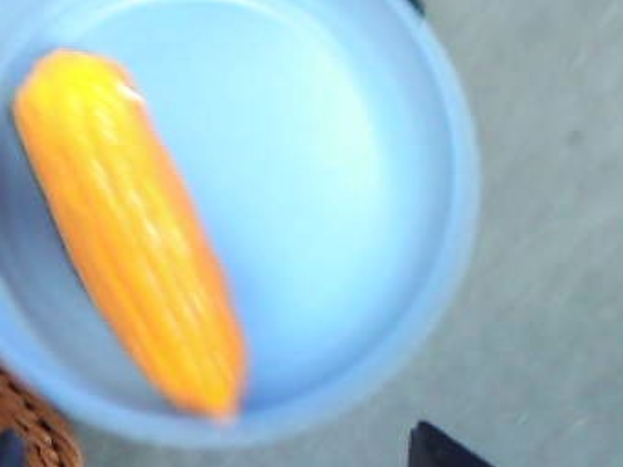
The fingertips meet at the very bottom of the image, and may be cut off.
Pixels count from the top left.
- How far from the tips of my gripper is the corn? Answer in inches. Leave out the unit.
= 6.6
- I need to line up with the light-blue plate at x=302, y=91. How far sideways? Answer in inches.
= right: 1.4
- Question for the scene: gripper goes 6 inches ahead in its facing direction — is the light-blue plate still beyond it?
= yes
